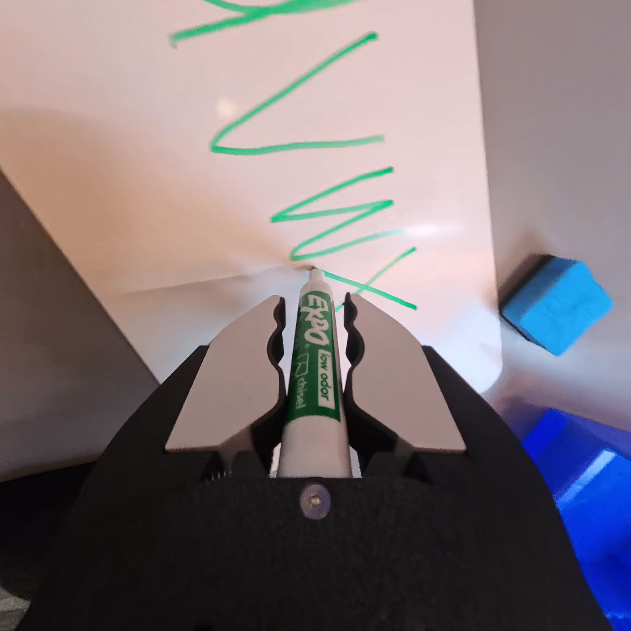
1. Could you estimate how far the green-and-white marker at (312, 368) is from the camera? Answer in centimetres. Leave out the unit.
8.2
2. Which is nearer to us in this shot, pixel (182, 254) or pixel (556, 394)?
pixel (182, 254)
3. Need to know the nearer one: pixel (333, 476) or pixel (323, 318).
pixel (333, 476)
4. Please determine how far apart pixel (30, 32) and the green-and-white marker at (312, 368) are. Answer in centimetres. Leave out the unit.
17.6
